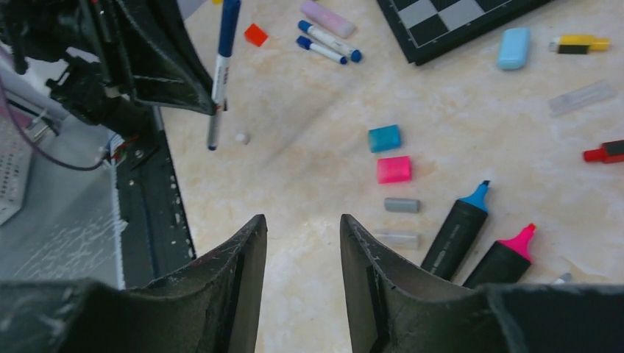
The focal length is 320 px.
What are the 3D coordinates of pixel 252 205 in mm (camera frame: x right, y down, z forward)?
(-73, 33, 391)

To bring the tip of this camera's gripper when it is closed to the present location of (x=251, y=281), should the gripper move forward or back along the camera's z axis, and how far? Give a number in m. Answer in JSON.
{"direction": "back", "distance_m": 0.045}

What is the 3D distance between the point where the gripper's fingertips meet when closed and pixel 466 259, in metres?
0.17

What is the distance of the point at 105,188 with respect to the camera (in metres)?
0.56

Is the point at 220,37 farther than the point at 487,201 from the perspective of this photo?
No

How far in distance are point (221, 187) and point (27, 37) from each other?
0.821 feet

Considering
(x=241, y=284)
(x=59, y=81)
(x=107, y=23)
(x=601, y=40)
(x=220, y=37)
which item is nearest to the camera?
(x=241, y=284)

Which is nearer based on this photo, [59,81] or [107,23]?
[107,23]

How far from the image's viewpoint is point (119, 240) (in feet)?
1.57

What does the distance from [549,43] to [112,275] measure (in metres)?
0.60

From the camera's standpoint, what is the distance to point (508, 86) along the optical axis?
11.91 inches

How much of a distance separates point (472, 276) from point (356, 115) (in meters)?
0.21

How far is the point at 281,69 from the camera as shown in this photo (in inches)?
18.95

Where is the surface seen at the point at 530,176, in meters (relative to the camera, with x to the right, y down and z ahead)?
(0.181, -0.002, 0.261)

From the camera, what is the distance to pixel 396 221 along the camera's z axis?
11.73 inches

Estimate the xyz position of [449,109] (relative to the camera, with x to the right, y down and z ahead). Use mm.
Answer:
(139, -70, 321)

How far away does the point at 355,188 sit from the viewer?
1.098 ft

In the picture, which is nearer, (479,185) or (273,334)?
(479,185)

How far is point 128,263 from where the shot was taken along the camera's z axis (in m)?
0.45

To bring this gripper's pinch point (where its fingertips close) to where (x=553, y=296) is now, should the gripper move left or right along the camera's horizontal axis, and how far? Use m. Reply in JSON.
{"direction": "right", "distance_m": 0.030}

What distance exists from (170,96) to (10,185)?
2.275 ft

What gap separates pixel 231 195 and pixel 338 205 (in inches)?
6.16

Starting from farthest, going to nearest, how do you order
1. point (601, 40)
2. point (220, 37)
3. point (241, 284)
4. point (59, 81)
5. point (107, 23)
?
point (59, 81) → point (601, 40) → point (107, 23) → point (220, 37) → point (241, 284)

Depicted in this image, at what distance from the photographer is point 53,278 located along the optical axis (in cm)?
51.8

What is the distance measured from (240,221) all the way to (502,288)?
1.222ft

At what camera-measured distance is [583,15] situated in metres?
0.30

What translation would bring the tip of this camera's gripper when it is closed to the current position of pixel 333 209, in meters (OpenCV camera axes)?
(0.027, 0.012, 0.187)
